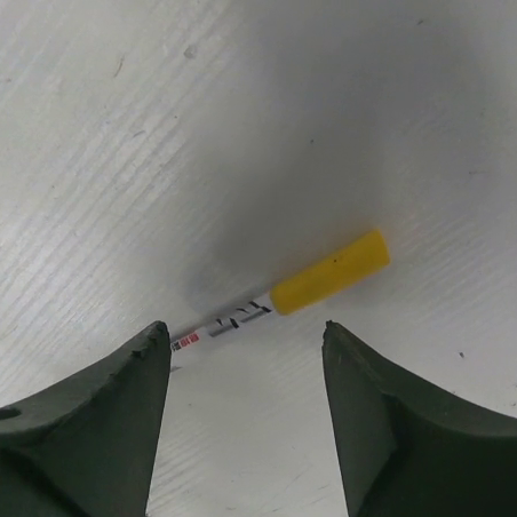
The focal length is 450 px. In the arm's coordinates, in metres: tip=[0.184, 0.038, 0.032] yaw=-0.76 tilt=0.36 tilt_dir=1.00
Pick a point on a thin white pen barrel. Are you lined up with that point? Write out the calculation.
Thin white pen barrel: pixel (255, 309)
Going straight down, the gripper lands at: (249, 309)
Gap right in the picture ~ 0.002 m
Gap up in the picture ~ -0.001 m
Picture right, in the arm's axes = (cos(yaw), sin(yaw)) = (cos(-0.76), sin(-0.76)) = (0.725, -0.689)
Picture up, in the arm's axes = (-sin(yaw), cos(yaw)) = (0.689, 0.725)
Move = gap right * picture right + gap up * picture up = 0.002 * (0.725, -0.689) + (-0.001) * (0.689, 0.725) = (0.001, -0.002) m
New position = tip + move = (0.184, 0.038) + (0.001, -0.002) = (0.185, 0.036) m
Length of the move = sqrt(0.001**2 + (-0.002)**2) = 0.002 m
Lined up (within 0.02 m)? 0.002 < 0.02, so yes
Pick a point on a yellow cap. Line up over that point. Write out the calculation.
Yellow cap: pixel (362, 257)
Going straight down, the gripper lands at: (249, 309)
Gap right in the picture ~ 0.037 m
Gap up in the picture ~ 0.023 m
Picture right, in the arm's axes = (cos(yaw), sin(yaw)) = (cos(-0.76), sin(-0.76)) = (0.725, -0.689)
Picture up, in the arm's axes = (-sin(yaw), cos(yaw)) = (0.689, 0.725)
Move = gap right * picture right + gap up * picture up = 0.037 * (0.725, -0.689) + 0.023 * (0.689, 0.725) = (0.043, -0.009) m
New position = tip + move = (0.184, 0.038) + (0.043, -0.009) = (0.227, 0.029) m
Length of the move = sqrt(0.043**2 + (-0.009)**2) = 0.044 m
Lined up to begin with (within 0.02 m)? 0.044 >= 0.02, so no
